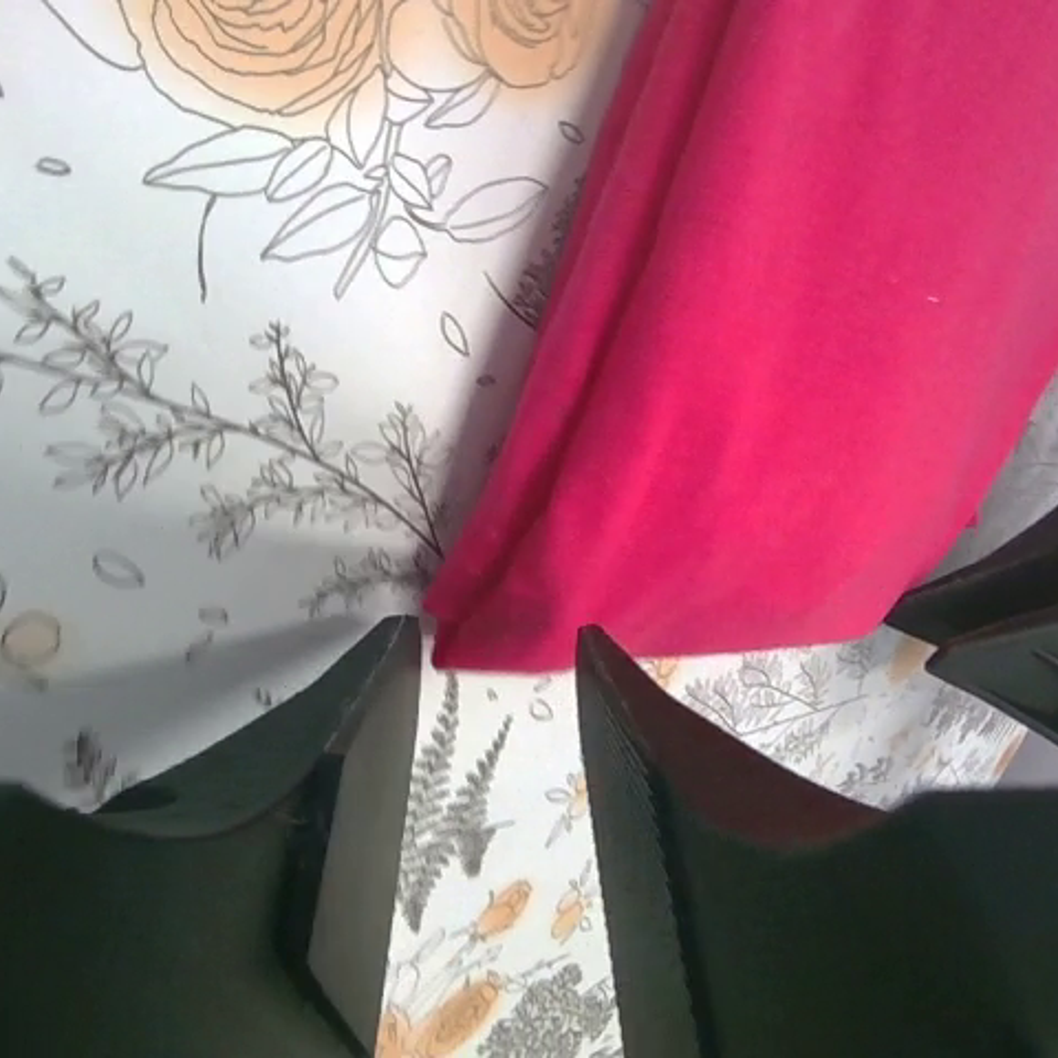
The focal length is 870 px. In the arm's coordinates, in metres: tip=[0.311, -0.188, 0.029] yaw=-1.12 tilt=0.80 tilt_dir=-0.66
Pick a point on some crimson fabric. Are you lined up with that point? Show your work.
Crimson fabric: pixel (860, 210)
Spot straight below the gripper: (452, 614)
Offset right in the picture ≈ 0.080 m
Offset up in the picture ≈ 0.062 m
Picture right, in the arm's axes = (cos(yaw), sin(yaw)) = (cos(-1.12), sin(-1.12)) = (0.436, -0.900)
Picture up, in the arm's axes = (-sin(yaw), cos(yaw)) = (0.900, 0.436)
Move = offset right × picture right + offset up × picture up = 0.080 × (0.436, -0.900) + 0.062 × (0.900, 0.436) = (0.091, -0.045) m
Target = tip + move = (0.311, -0.188) + (0.091, -0.045) = (0.402, -0.233) m
Length of the move = √(0.091² + (-0.045)²) = 0.102 m
Lined up (within 0.02 m)? 0.102 ≥ 0.02, so no
